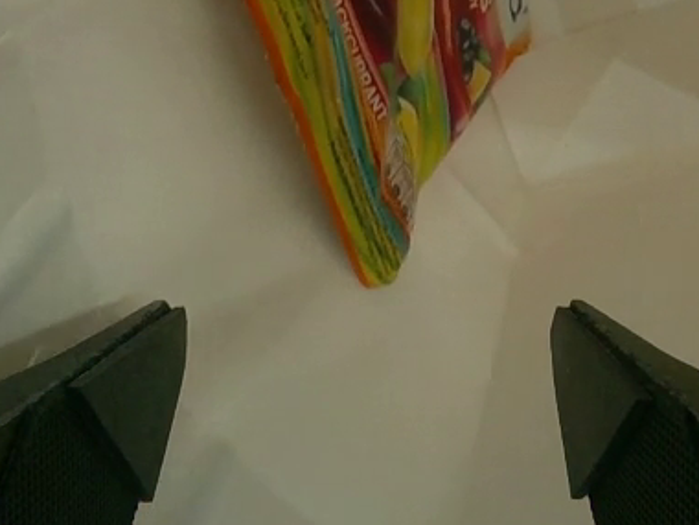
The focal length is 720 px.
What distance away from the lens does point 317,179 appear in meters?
0.21

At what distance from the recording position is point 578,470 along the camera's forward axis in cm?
12.7

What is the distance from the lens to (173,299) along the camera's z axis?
0.555ft

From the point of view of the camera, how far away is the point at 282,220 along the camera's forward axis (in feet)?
0.65

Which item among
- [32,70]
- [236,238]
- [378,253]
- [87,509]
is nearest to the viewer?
[87,509]

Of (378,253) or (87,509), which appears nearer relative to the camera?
(87,509)

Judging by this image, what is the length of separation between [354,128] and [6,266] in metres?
0.10

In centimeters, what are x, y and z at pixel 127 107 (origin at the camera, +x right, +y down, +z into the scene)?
(-4.7, -3.3, 15.5)

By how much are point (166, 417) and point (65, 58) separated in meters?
0.07

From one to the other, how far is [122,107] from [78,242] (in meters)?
0.03

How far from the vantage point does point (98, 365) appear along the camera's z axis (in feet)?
0.39

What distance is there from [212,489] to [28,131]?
90 millimetres

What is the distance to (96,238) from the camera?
15.0 cm

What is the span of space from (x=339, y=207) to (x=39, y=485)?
0.12 meters

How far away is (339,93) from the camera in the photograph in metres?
0.20

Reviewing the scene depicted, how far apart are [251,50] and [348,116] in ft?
0.11

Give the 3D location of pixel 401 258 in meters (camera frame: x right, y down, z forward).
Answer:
(0.017, -0.001, 0.234)

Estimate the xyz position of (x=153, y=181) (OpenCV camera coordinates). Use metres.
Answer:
(-0.043, -0.018, 0.163)

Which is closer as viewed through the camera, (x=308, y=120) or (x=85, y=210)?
(x=85, y=210)

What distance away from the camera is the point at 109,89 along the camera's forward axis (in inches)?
5.93

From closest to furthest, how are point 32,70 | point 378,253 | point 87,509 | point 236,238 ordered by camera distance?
point 87,509, point 32,70, point 236,238, point 378,253

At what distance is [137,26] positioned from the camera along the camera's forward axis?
0.15 m
